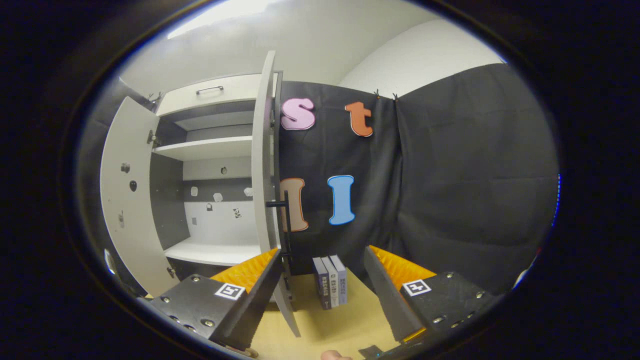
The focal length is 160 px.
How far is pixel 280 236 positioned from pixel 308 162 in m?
0.496

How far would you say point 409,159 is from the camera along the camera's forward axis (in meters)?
0.849

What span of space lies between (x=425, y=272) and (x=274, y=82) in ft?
2.187

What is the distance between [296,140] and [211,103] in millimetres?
496

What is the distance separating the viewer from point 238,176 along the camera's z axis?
688mm

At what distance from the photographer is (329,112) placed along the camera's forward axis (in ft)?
2.808

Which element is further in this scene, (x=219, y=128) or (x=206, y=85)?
(x=219, y=128)

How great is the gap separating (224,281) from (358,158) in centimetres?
90.1

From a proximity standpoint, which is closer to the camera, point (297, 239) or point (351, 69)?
point (297, 239)

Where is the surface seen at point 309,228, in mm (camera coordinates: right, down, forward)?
(-60, 287, 848)

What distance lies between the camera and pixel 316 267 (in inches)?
21.37

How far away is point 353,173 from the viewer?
0.889 metres

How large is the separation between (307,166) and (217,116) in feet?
1.744

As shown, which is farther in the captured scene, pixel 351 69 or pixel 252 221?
pixel 351 69

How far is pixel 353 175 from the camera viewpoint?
2.922 ft

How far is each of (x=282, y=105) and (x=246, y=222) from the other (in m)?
0.735

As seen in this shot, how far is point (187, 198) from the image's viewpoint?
60.6 cm

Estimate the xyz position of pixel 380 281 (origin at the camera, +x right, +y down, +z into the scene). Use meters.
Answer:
(0.047, 0.087, 0.095)

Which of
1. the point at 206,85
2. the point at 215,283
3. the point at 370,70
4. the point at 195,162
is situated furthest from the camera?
the point at 370,70

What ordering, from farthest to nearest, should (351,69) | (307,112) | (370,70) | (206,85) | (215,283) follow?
(351,69)
(370,70)
(307,112)
(206,85)
(215,283)

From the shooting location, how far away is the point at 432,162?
697mm

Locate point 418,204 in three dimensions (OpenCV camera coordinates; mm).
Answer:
(564, 141, 782)

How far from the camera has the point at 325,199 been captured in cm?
86.4
